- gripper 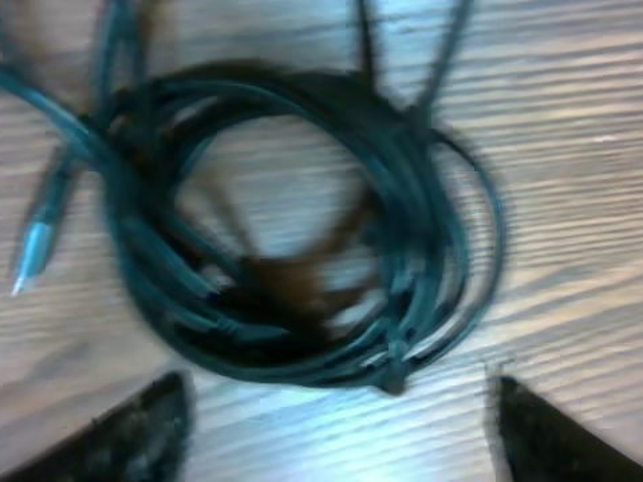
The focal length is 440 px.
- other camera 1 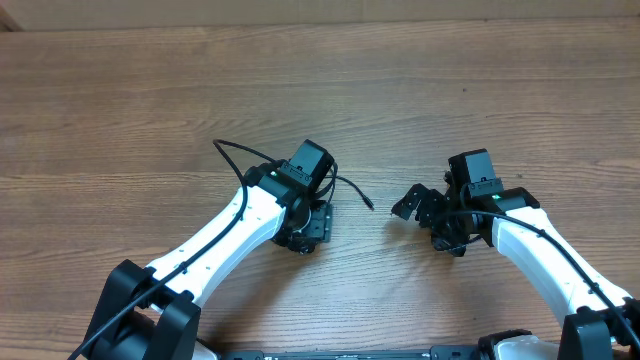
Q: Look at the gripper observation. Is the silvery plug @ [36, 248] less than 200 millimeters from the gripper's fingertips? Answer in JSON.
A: {"value": true}
